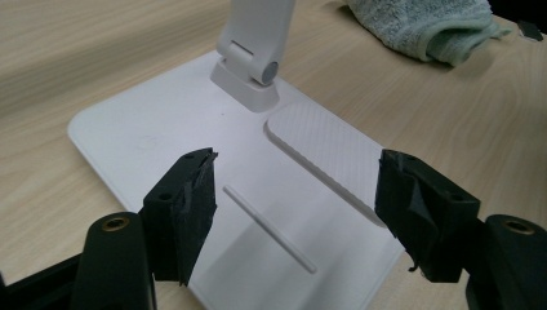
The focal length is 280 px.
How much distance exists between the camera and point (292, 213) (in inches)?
5.23

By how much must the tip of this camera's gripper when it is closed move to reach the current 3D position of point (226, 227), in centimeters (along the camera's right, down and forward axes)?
(-3.0, 2.5, 1.1)

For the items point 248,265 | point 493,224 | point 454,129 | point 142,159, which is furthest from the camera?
point 454,129

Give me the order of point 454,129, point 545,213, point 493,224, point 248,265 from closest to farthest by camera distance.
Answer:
1. point 493,224
2. point 248,265
3. point 545,213
4. point 454,129

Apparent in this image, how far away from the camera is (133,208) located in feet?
0.397

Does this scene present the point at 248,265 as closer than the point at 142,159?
Yes

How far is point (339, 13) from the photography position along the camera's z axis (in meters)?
0.308

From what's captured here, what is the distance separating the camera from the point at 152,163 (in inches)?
5.46

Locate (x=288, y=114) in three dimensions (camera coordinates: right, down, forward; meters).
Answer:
(0.009, -0.024, 0.167)

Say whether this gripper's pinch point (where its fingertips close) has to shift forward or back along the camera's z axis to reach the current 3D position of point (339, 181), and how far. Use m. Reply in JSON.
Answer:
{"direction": "forward", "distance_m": 0.030}

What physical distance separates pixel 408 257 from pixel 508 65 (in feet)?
0.868

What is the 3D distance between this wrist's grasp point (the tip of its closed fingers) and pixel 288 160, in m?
0.037

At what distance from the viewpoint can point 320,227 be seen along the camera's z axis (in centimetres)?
13.1

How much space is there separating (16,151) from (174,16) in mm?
176

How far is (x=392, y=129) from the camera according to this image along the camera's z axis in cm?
19.8

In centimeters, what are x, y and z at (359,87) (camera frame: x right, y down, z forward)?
(6.9, -5.5, 22.5)

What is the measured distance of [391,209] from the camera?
0.286 feet

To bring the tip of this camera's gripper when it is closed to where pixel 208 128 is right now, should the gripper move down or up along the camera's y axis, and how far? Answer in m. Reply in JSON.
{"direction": "up", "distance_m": 0.022}

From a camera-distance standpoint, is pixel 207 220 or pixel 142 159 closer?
pixel 207 220

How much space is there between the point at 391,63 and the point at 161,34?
204 millimetres

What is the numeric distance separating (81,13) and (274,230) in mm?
259

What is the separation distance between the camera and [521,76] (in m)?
0.270

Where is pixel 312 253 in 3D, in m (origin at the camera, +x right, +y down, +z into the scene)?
(0.017, 0.043, 0.123)

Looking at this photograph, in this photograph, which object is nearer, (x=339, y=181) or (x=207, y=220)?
(x=207, y=220)

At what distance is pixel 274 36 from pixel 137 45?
0.137 meters

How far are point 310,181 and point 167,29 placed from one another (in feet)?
0.642

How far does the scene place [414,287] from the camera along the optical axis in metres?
0.130
